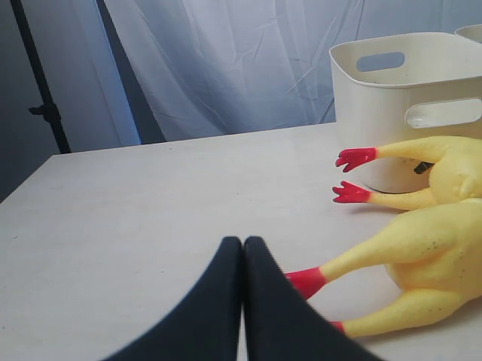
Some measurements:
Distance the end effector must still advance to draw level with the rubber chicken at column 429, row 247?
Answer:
5.4 inches
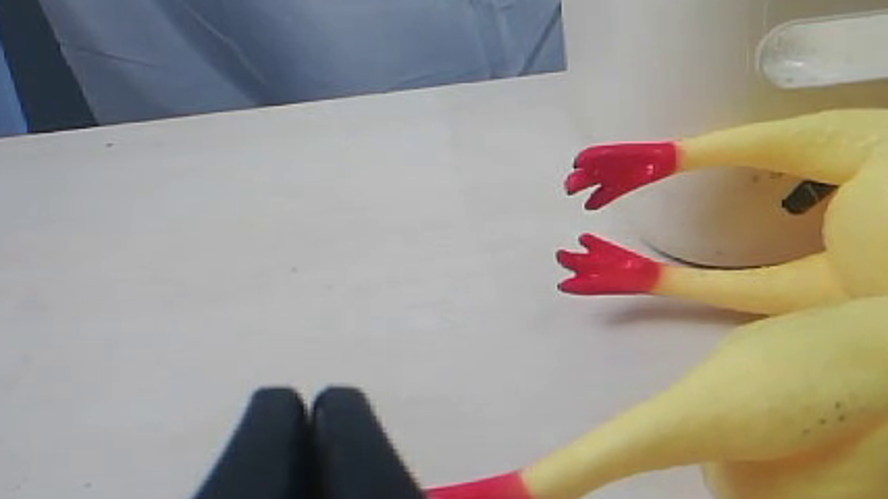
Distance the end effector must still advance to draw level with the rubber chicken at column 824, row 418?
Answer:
5.4 inches
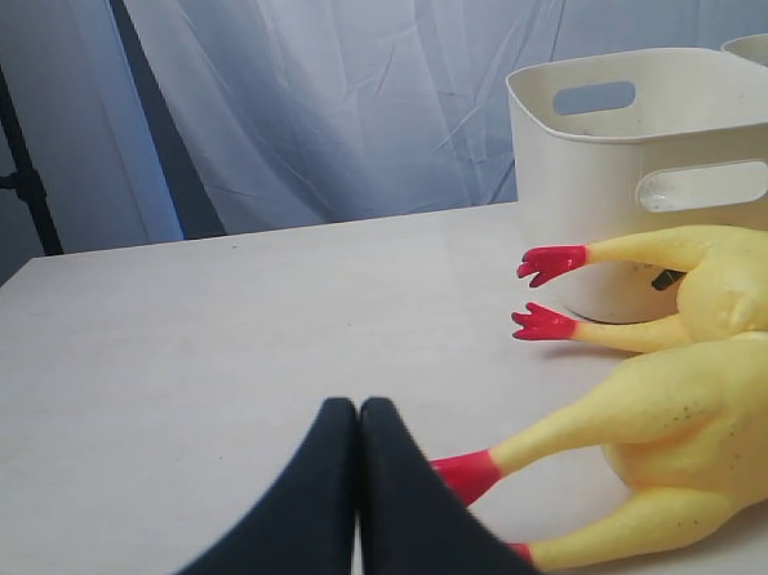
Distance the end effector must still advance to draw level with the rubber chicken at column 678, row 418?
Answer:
5.4 inches
